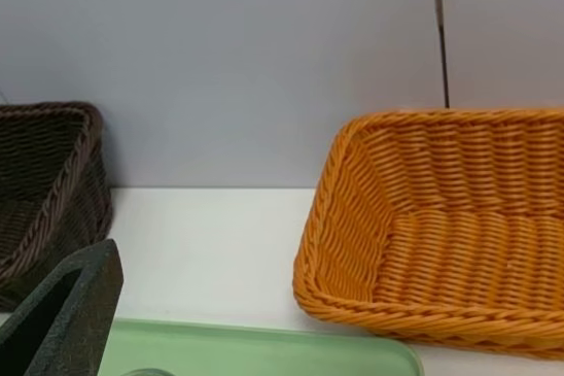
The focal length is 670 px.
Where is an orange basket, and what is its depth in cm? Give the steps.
Position in the image: (486, 211)
Edge pixels: (548, 109), (548, 357)
Size in the image = 357 − 109 = 248 px
True size ≈ 18.5 cm
Distance from the camera = focal length × true size ÷ size in the image = 670 × 18.5 ÷ 248 = 50.0 cm
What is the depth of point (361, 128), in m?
0.532
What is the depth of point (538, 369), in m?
0.465
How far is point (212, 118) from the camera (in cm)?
58.4
